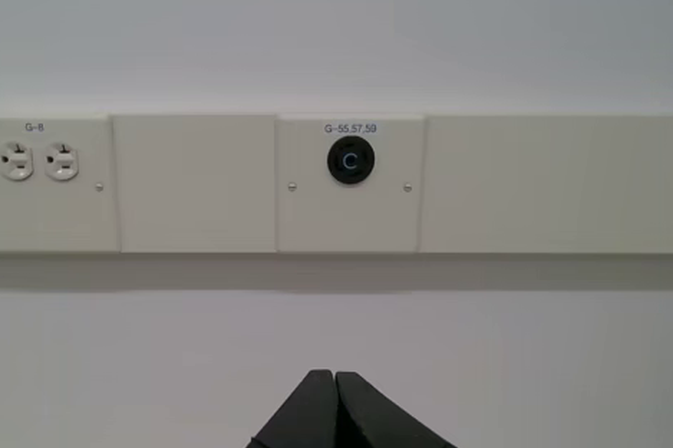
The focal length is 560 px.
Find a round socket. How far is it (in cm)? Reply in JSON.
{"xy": [352, 157], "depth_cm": 47.0}
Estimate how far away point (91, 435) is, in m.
0.590
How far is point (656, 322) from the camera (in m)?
0.568
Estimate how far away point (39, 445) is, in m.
0.592
